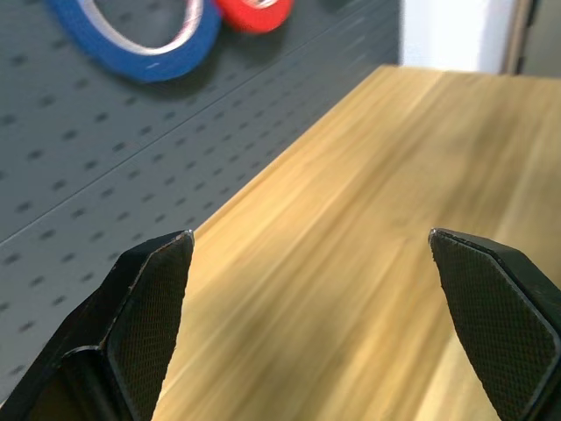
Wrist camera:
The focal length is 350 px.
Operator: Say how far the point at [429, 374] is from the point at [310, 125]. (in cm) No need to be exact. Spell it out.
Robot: thirty-one centimetres
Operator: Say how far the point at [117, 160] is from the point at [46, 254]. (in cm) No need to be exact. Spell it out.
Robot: eight centimetres
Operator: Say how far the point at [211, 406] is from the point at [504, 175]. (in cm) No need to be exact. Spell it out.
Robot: thirty-one centimetres
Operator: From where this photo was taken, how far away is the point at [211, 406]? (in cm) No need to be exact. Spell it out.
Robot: twenty-two centimetres
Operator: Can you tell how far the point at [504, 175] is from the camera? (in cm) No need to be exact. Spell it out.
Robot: thirty-one centimetres
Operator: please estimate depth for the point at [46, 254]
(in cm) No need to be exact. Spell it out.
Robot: twenty-five centimetres
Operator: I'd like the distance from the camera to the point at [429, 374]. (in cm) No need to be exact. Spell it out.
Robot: twenty-one centimetres
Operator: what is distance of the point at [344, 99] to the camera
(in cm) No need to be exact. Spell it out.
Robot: forty-eight centimetres
